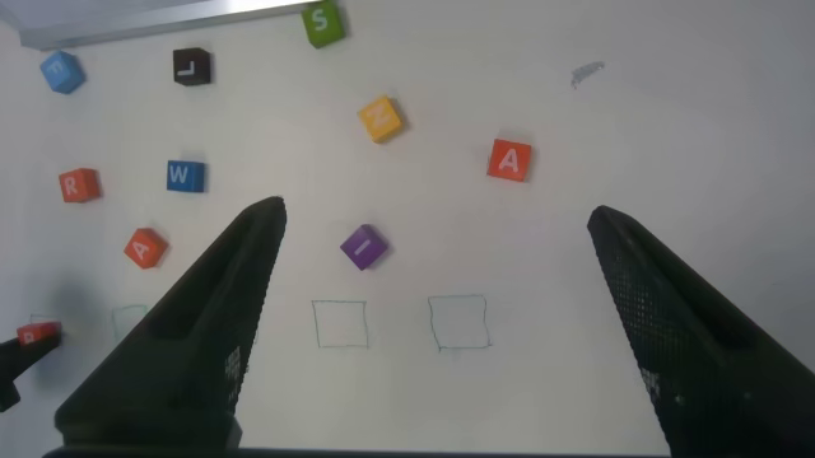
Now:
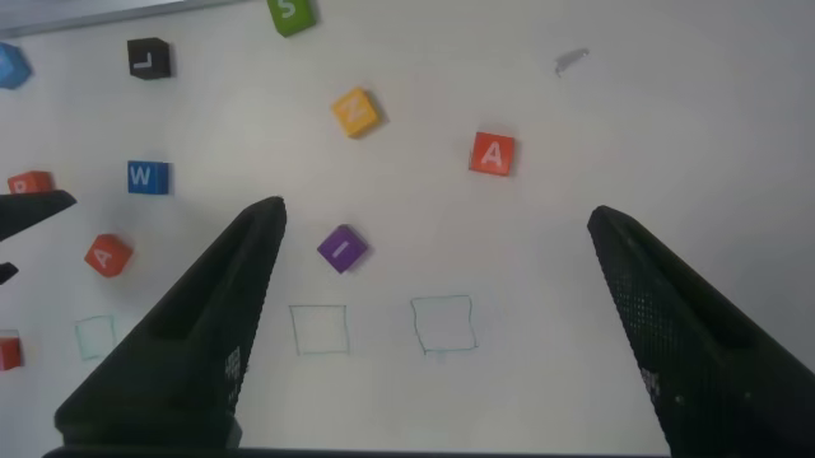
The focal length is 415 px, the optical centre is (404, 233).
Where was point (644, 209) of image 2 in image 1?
[657, 216]
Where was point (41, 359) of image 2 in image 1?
[79, 344]
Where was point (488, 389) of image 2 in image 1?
[500, 388]
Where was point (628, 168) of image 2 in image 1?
[641, 176]
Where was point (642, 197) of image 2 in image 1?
[654, 205]
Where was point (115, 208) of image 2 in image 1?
[154, 203]
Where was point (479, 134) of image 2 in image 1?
[497, 141]
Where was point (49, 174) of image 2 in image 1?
[95, 172]
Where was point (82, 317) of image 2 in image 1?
[118, 306]
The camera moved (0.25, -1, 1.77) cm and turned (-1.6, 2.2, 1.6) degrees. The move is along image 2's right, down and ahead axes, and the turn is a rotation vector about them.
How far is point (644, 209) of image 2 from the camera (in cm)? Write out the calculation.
Same point in image 1: (657, 216)
Lens distortion: small
With the camera's turn undone = (657, 216) rotated by (1.6, -2.2, -1.6) degrees = (635, 198)
Shift in y = 198 − 209 = -11 px
Pixels from centre = 198 − 233 = -35 px
Depth = (focal length × move down − pixels from centre × move ahead) / shift = (415 × (-1) − (-35) × 1.77) / (-11) = (-415 − (-61.95)) / (-11) = -353.05 / (-11) = 32.1 cm
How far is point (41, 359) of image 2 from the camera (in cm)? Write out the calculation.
Same point in image 1: (79, 344)
Lens distortion: small
With the camera's turn undone = (79, 344) rotated by (1.6, -2.2, -1.6) degrees = (58, 344)
Shift in x = 58 − 41 = 17 px
Pixels from centre = 58 − 404 = -346 px
Depth = (focal length × move right − pixels from centre × move ahead) / shift = (415 × 0.25 − (-346) × 1.77) / 17 = (103.75 − (-612.42)) / 17 = 716.17 / 17 = 42.1 cm
